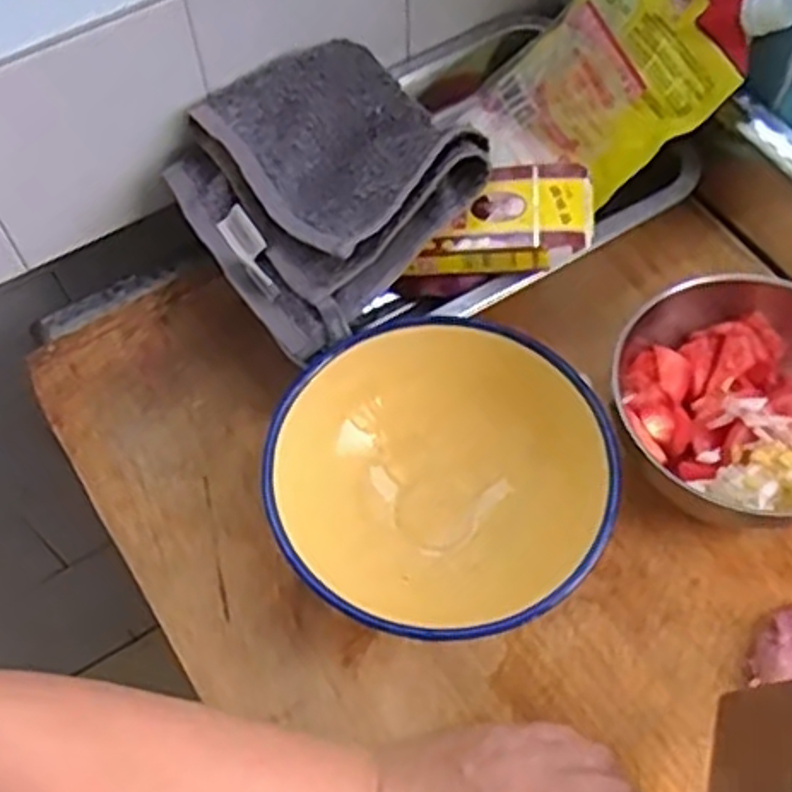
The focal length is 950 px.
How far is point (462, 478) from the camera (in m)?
0.476
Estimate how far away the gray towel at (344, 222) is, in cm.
57.1
